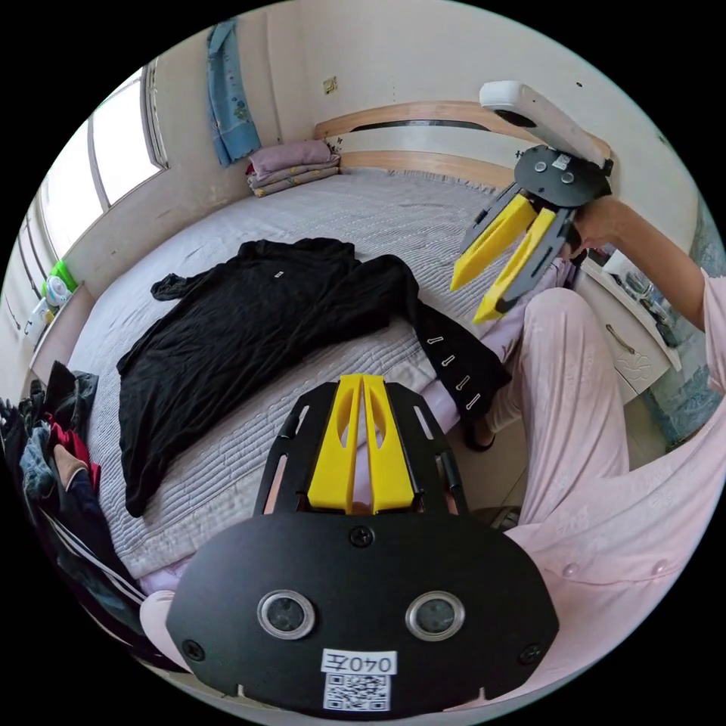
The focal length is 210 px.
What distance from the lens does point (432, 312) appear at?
29.2 centimetres

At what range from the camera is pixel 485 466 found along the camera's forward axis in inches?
24.76

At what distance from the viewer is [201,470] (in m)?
0.195

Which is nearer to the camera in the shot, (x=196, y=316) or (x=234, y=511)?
(x=234, y=511)

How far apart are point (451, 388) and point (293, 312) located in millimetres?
256

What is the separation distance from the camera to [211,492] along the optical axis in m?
0.183

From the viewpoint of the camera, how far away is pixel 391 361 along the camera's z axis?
27.0 cm

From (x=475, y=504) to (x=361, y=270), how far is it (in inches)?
29.52

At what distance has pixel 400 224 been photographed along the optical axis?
536 mm

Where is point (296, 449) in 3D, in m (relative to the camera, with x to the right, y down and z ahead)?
(-0.027, 0.031, 0.075)

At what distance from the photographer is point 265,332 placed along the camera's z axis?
298 mm

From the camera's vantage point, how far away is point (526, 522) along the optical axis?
224 mm

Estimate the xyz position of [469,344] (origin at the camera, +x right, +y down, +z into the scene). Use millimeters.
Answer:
(133, -32, 261)

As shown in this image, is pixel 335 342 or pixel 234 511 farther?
pixel 335 342

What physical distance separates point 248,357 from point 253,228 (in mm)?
740

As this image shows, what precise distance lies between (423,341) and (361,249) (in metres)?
0.310

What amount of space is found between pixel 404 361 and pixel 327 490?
8.71 inches

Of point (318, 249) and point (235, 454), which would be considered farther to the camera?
point (318, 249)

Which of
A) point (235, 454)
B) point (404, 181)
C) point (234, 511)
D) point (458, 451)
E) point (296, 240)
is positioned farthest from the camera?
point (404, 181)

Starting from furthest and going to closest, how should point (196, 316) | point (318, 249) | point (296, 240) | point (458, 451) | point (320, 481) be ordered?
point (458, 451), point (296, 240), point (318, 249), point (196, 316), point (320, 481)

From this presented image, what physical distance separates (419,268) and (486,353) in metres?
0.225

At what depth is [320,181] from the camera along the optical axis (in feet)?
3.875

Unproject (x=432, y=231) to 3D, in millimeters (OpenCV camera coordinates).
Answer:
(178, -372, 495)
